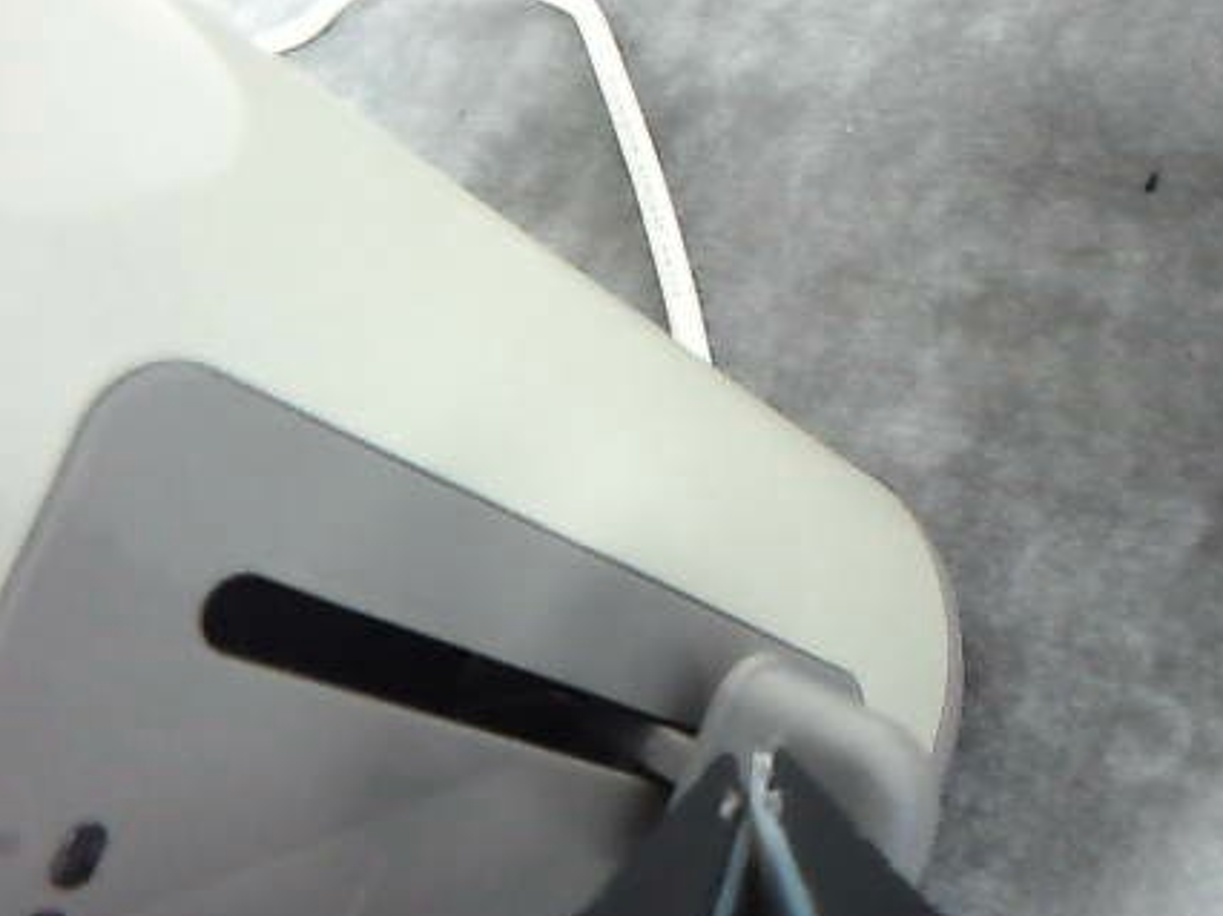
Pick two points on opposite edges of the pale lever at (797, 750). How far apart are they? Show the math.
True size ≈ 2.7 cm
Endpoints: (703, 714), (939, 806)
Apparent size = √((939 − 703)² + (806 − 714)²) = 253 px
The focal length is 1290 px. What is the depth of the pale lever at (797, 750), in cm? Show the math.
Depth = focal length × true size ÷ apparent size = 1290 × 2.7 ÷ 253 = 13.8 cm
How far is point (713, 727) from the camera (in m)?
0.140
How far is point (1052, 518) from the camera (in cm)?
21.5
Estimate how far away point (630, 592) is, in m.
0.134
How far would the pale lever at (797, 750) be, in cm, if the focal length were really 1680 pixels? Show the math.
Depth = focal length × true size ÷ apparent size = 1680 × 2.7 ÷ 253 = 17.9 cm
